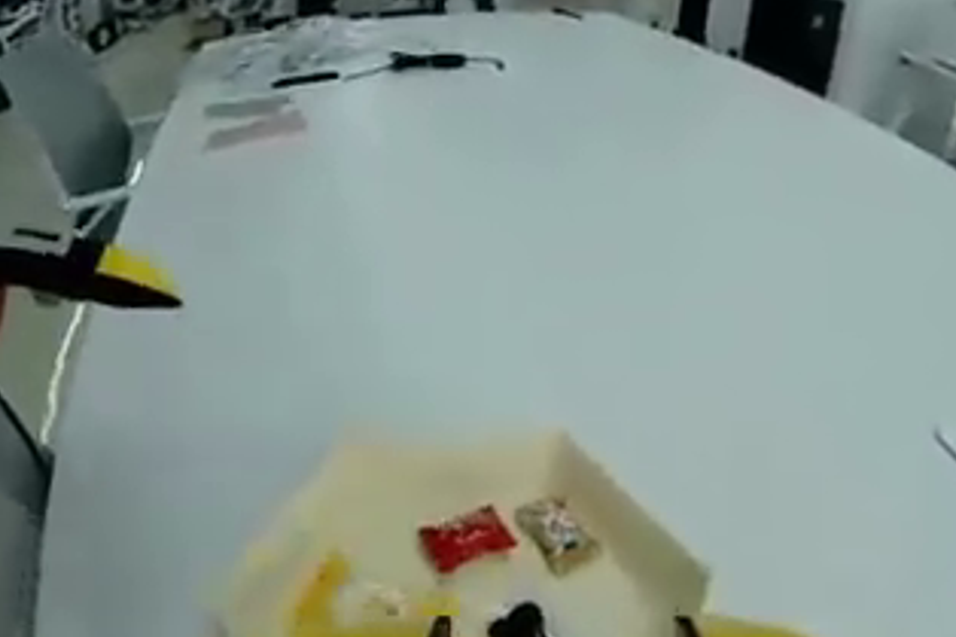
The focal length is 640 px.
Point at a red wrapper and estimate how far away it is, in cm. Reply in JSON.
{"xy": [476, 534], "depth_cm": 29.8}
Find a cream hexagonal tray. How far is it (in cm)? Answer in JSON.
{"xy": [342, 559], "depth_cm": 27.4}
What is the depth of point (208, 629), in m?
0.252
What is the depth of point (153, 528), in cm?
29.1
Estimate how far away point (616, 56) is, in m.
1.230
